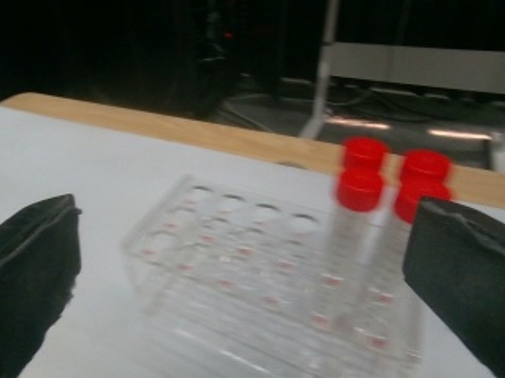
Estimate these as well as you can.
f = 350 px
Estimate the distance from the camera to the red cap at (361, 183).
About 5.6 inches from the camera.

Would you mind estimating how wide the red cap at (361, 183) is?
Looks like 0.6 inches.

